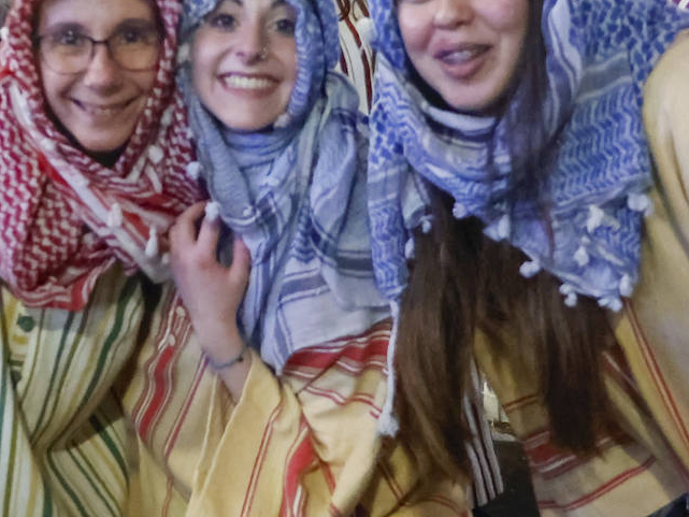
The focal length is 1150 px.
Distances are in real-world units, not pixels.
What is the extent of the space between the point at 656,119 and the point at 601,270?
0.23 metres

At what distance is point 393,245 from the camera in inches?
69.7

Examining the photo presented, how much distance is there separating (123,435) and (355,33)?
5.36ft

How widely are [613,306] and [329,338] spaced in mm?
475

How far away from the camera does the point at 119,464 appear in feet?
7.06

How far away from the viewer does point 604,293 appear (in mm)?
1673

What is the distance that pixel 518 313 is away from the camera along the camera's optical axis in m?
1.79

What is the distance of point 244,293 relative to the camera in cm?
192

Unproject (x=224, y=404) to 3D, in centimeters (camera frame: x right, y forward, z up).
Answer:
(-21, 197, -25)

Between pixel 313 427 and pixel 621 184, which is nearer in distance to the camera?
pixel 621 184

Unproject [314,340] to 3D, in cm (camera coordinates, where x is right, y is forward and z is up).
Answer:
(-5, 188, -13)

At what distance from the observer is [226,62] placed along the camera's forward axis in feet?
6.22

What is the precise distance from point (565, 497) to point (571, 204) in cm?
60

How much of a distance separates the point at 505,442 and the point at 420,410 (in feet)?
8.15

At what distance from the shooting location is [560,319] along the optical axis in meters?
1.74

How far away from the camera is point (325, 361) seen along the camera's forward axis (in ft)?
6.25

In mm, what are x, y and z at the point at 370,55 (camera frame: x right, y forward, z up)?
(75, 3325, 584)

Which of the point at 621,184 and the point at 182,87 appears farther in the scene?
the point at 182,87

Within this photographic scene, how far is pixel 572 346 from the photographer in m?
1.75

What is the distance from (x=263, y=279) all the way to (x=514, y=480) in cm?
219
